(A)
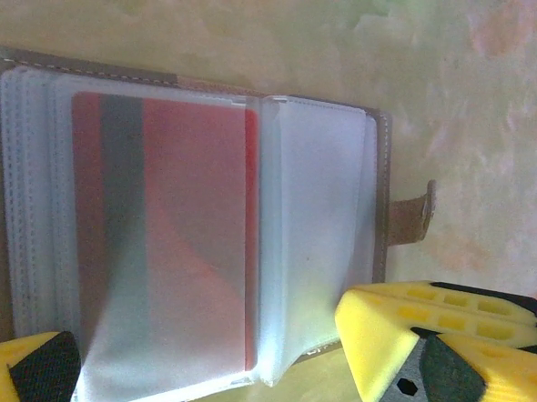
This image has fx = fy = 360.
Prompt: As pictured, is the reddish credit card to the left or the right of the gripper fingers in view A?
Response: left

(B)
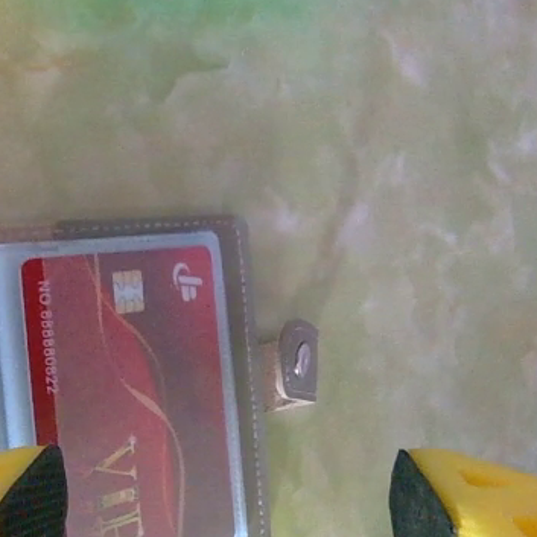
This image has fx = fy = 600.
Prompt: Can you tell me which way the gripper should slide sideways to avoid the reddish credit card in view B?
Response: right

